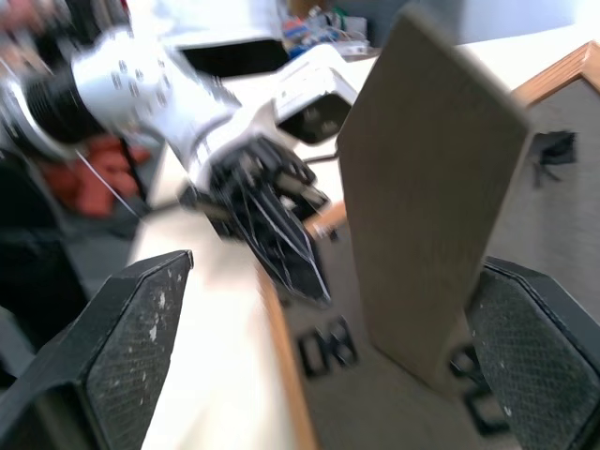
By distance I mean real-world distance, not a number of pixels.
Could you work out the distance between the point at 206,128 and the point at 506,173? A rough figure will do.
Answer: 20 cm
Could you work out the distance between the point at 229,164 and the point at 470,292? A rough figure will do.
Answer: 15 cm
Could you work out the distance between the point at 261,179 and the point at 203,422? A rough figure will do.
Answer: 13 cm
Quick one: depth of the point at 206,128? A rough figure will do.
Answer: 24 cm
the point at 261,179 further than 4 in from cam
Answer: Yep
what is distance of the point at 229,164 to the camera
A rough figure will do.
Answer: 21 cm
